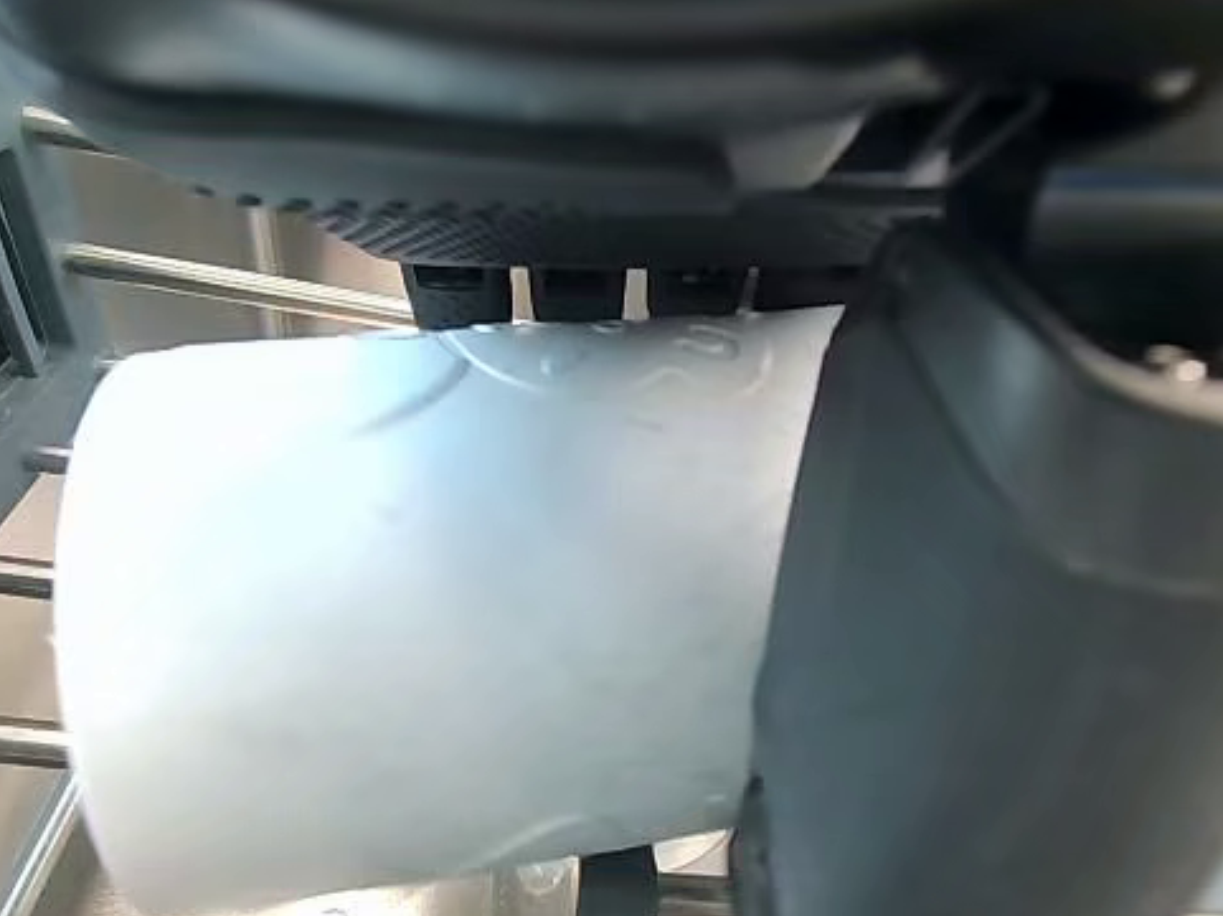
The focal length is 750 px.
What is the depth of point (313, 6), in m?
0.041
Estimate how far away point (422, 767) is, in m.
0.077
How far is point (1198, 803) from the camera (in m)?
0.049
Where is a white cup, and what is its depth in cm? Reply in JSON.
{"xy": [407, 622], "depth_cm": 7.4}
